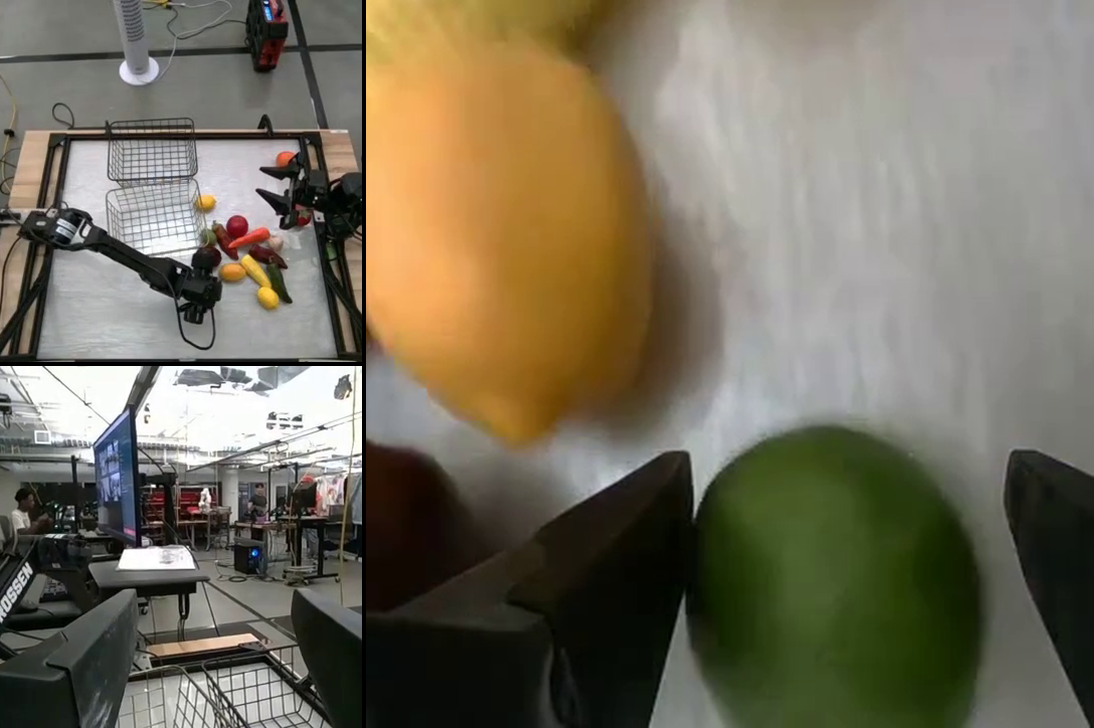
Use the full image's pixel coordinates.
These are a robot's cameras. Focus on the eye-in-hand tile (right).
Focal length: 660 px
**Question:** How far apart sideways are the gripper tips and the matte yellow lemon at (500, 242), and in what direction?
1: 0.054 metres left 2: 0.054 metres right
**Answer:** 1

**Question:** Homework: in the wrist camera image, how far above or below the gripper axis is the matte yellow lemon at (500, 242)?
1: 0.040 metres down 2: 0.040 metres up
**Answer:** 2

